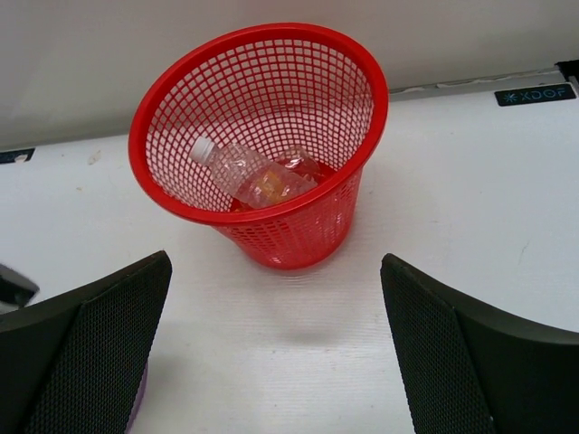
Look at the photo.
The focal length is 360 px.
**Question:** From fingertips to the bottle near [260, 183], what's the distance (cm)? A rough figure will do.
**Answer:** 30

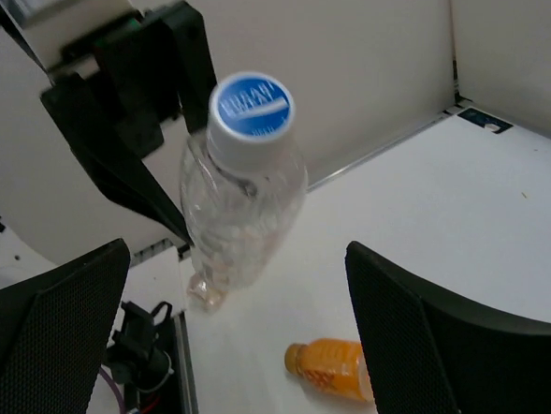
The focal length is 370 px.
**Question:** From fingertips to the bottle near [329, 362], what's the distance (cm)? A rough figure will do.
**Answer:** 33

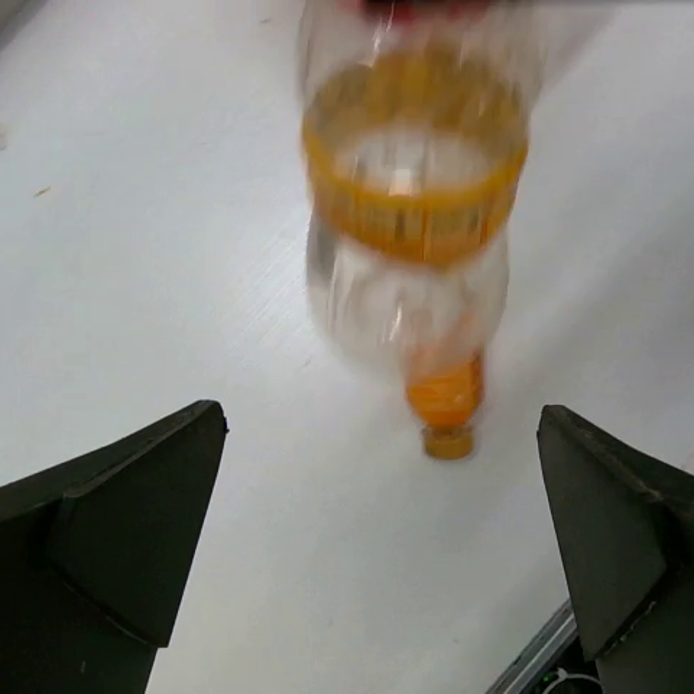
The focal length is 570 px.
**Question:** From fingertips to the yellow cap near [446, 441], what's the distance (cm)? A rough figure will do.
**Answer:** 30

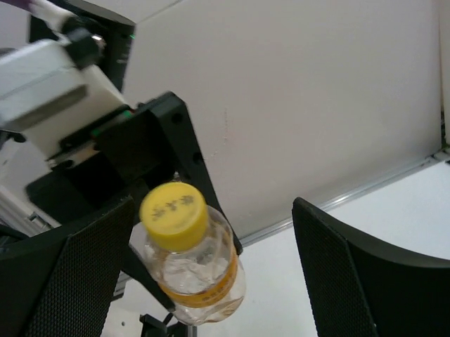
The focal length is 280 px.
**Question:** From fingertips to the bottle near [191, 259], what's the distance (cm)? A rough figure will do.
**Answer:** 3

